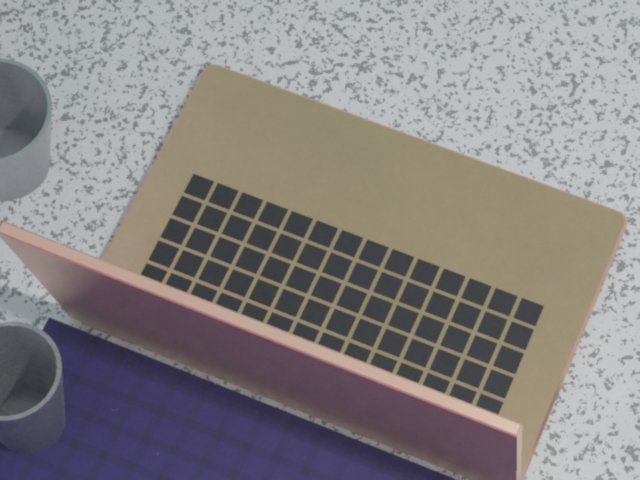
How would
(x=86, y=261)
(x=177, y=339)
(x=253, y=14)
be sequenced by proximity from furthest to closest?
(x=253, y=14)
(x=177, y=339)
(x=86, y=261)

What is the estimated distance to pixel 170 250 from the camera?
1328 mm

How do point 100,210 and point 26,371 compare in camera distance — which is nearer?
point 26,371

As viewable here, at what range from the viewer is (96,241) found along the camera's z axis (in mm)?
1347

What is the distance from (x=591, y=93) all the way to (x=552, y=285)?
0.537 ft

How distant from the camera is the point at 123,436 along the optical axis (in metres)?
1.281

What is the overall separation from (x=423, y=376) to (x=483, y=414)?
221 millimetres

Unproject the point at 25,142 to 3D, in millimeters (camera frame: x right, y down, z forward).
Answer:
(-211, -70, 1379)

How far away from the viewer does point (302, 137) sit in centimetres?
136.7

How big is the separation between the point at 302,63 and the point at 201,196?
0.447 ft

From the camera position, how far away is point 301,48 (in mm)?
1414

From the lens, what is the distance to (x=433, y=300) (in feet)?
4.286

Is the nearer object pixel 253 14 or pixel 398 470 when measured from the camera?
pixel 398 470

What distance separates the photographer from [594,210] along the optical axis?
1335mm

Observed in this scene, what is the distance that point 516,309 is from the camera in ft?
4.275

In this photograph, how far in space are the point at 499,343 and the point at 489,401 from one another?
4.3 cm

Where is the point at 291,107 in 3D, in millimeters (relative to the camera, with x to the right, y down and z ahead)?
(-20, -95, 1378)

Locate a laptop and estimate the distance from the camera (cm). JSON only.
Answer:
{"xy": [348, 274], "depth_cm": 131.8}
